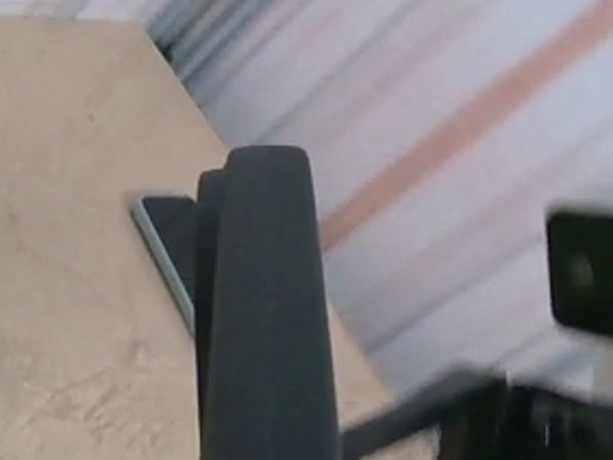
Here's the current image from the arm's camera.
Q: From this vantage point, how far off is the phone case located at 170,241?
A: 65.0 cm
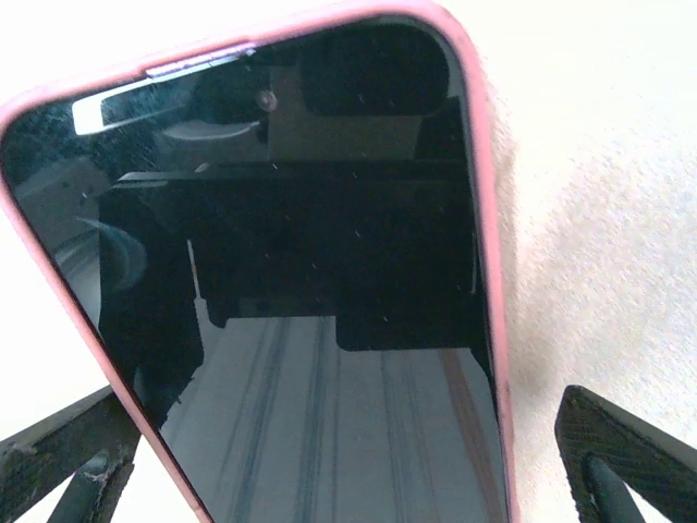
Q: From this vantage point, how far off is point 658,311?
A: 8.9 cm
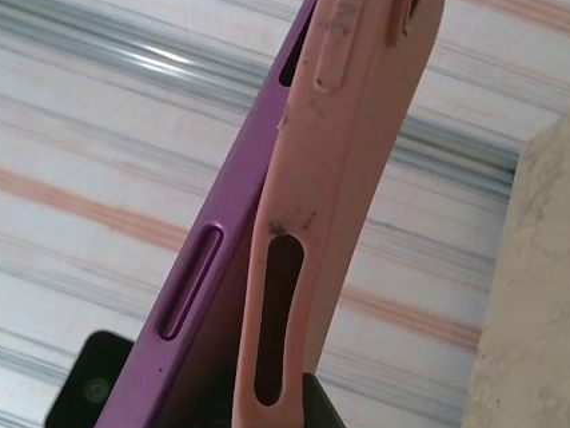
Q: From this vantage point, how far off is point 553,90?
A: 62.3 cm
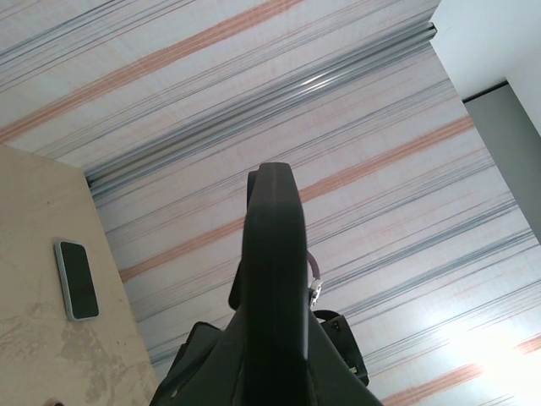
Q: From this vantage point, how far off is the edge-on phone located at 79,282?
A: 61.0 cm
